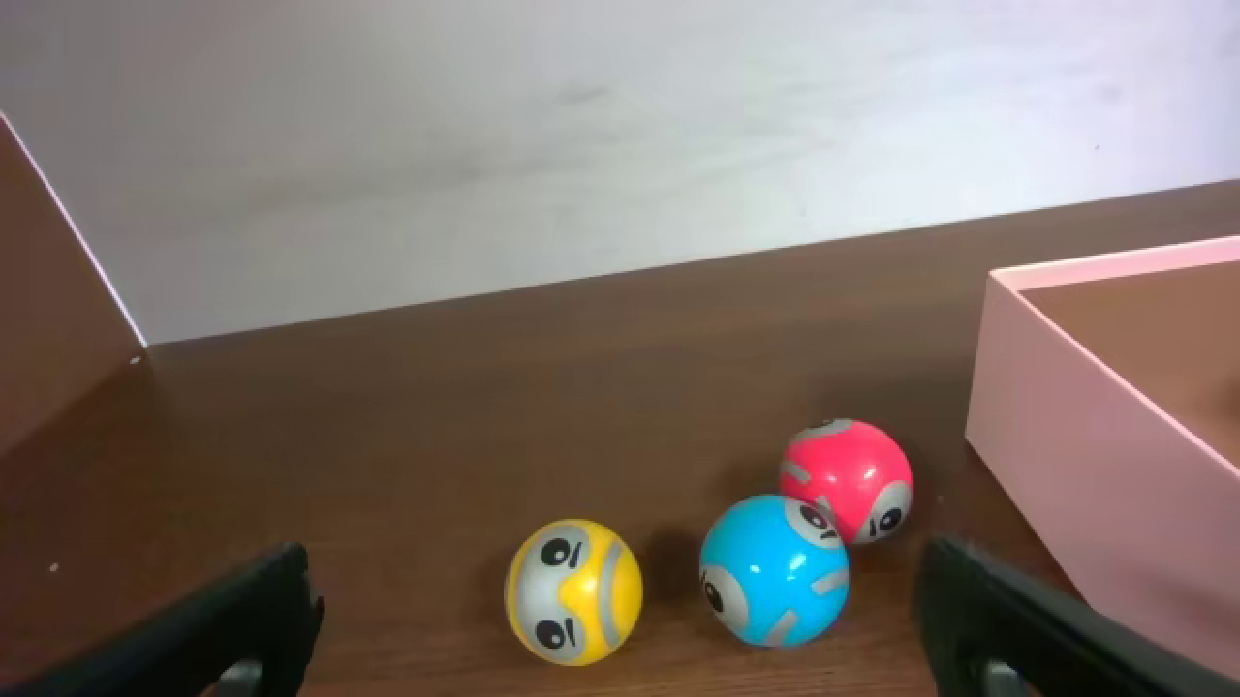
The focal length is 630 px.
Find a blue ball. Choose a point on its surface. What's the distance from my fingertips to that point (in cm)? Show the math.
Where the fingertips would meet: pixel (616, 572), depth ~ 9.5 cm
Blue ball: pixel (772, 572), depth ~ 23.3 cm
Ahead = object depth - fingertip depth = 23.3 - 9.5 = 13.8 cm
Right of the fingertips ~ 5.6 cm
Down from the fingertips ~ 4.9 cm
Total distance = sqrt(ahead**2 + right**2 + down**2) = sqrt(13.8**2 + 5.6**2 + 4.9**2) = 15.7 cm
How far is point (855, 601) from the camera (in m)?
0.272
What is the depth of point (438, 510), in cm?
36.8
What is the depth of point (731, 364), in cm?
45.2
